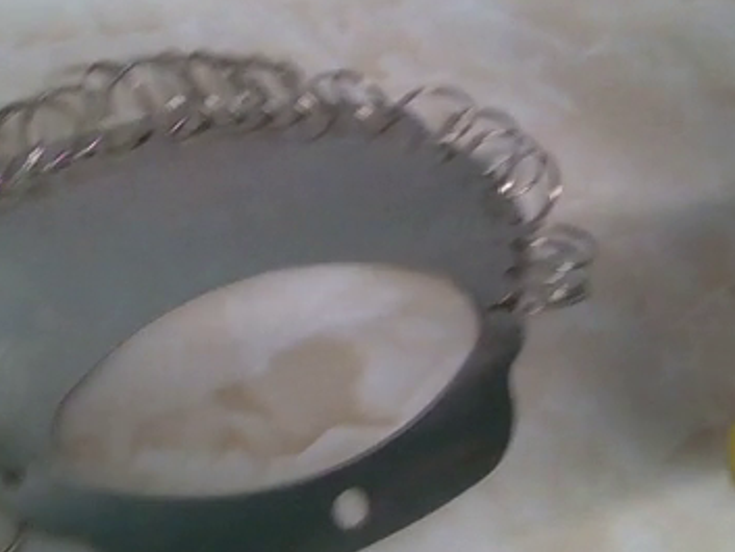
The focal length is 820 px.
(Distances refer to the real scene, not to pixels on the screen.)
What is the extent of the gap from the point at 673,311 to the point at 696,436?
0.129 ft

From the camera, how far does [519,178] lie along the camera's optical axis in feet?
0.84

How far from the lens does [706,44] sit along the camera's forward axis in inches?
12.81

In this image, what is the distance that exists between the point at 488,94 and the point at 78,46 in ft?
0.42

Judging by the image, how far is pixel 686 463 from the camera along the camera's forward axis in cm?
22.9

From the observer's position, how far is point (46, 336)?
0.596ft

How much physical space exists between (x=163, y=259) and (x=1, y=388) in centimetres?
4.9

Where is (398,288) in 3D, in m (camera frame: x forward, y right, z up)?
(0.222, 0.008, -0.003)

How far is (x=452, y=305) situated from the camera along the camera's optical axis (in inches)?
8.90

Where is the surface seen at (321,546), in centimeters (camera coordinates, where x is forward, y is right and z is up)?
(18.3, -1.0, -6.0)

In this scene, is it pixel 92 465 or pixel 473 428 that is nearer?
pixel 92 465

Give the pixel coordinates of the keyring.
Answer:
(188, 240)

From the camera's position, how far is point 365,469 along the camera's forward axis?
0.639 feet

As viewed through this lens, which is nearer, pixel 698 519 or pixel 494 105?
pixel 698 519

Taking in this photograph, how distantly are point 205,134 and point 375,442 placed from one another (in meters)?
0.10

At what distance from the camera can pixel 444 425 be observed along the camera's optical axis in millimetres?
208

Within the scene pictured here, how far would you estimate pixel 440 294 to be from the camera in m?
0.23

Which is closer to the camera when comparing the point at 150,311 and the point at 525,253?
the point at 150,311
